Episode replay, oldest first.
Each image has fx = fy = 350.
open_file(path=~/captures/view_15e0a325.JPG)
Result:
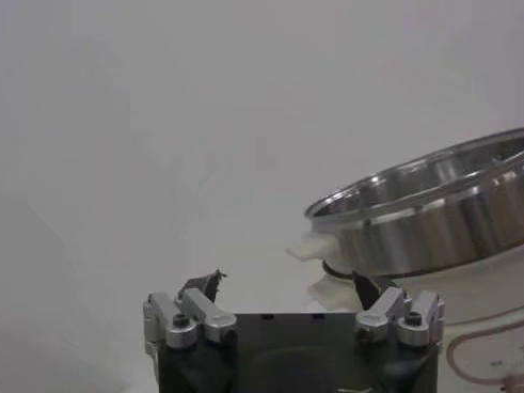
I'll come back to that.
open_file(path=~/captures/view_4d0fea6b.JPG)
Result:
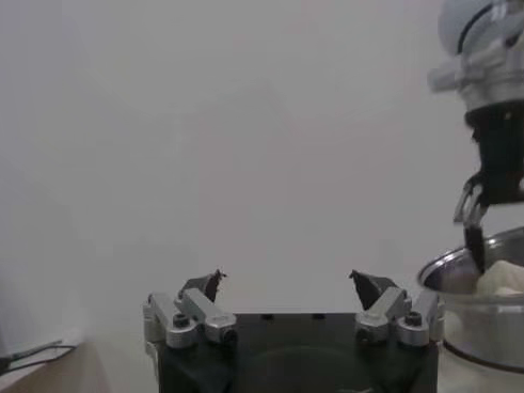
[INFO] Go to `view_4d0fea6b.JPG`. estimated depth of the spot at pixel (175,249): 72 centimeters
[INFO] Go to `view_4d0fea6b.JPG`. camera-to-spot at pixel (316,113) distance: 70 centimeters
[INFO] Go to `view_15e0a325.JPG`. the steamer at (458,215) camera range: 30 centimeters
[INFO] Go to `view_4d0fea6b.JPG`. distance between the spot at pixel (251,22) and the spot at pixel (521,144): 54 centimeters
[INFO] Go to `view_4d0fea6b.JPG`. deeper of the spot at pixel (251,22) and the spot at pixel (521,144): the spot at pixel (251,22)
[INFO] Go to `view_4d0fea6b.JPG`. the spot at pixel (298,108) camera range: 70 centimeters
